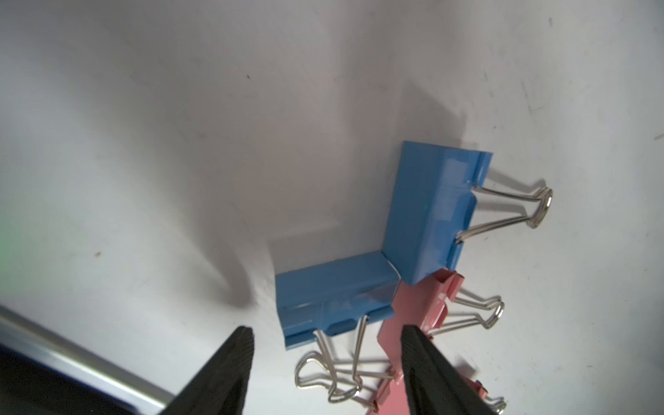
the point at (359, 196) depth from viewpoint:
10.2 centimeters
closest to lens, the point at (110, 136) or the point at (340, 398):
the point at (110, 136)
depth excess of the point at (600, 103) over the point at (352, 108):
2.8 centimeters
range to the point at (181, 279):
9.5 centimeters
